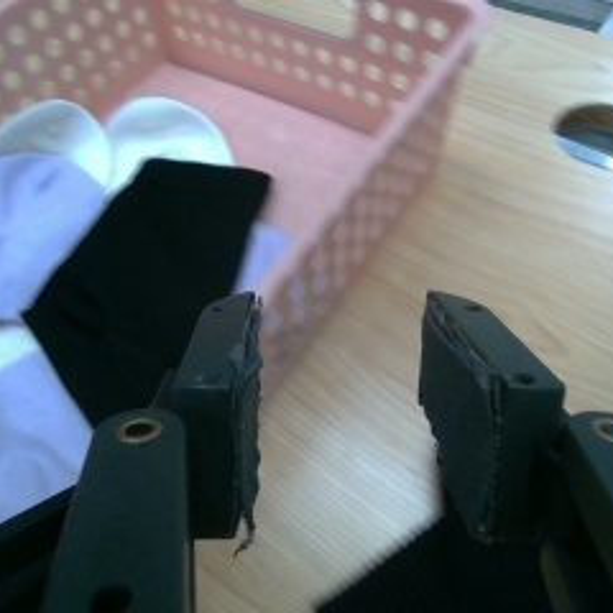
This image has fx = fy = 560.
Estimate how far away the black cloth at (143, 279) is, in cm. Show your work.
Actual size: about 13.1 cm
Edge pixels: (67, 387), (224, 166)
Size in the image = sqrt((224 - 67)^2 + (387 - 166)^2) = 271 px
Distance from the camera = focal length * actual size / size in the image = 560 * 13.1 / 271 = 27.1 cm
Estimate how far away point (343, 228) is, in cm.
20.8
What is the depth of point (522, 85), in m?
0.317
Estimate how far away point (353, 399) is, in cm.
23.1
